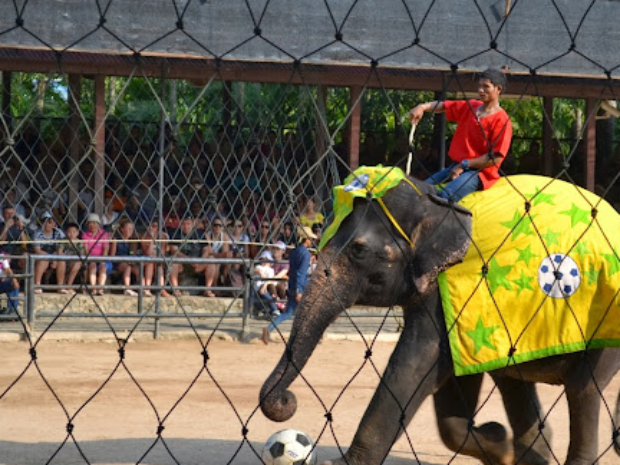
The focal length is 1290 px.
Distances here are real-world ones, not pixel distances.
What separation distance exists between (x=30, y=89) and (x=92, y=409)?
1212 cm

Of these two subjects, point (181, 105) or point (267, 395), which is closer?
point (267, 395)

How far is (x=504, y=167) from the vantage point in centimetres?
1504

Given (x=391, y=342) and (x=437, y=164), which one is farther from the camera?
(x=437, y=164)

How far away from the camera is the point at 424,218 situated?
5743 millimetres

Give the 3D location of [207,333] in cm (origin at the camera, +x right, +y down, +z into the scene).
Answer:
(-90, 89, 1146)

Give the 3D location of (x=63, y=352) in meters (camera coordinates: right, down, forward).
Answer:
(-1.94, 0.95, 10.34)

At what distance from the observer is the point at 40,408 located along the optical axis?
762 centimetres

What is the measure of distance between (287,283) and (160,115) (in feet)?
13.7

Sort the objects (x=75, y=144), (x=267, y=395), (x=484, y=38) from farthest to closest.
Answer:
(x=75, y=144), (x=484, y=38), (x=267, y=395)

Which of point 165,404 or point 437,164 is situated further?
point 437,164

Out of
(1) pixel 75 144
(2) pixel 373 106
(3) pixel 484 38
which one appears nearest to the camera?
(3) pixel 484 38

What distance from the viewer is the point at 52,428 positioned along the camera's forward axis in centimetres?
697

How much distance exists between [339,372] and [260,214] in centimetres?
449

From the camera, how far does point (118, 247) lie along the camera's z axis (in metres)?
12.6

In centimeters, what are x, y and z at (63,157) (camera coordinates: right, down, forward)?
(-251, -77, 1335)

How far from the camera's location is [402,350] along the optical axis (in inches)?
220

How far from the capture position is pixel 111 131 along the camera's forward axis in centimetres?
1464

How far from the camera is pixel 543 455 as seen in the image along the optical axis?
19.9 ft

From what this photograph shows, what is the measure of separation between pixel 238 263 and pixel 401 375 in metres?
6.18

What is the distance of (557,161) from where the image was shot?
639 inches

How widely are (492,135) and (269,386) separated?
1485 millimetres

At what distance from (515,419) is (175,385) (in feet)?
10.0
